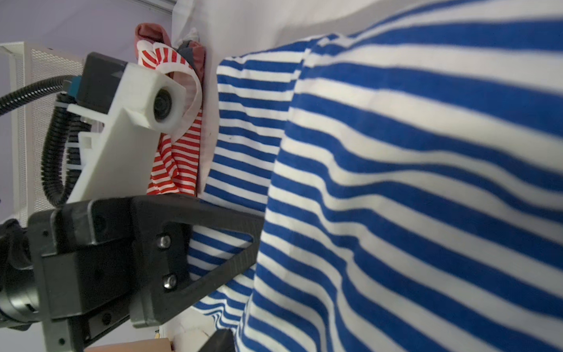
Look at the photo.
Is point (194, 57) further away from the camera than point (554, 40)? yes
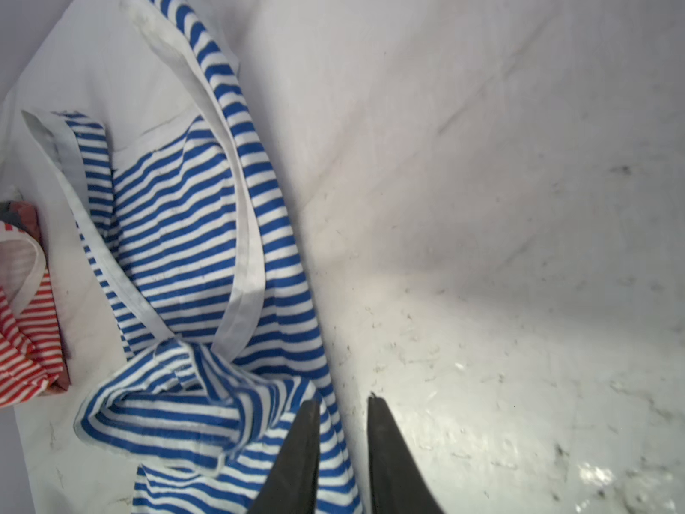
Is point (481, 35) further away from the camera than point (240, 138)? no
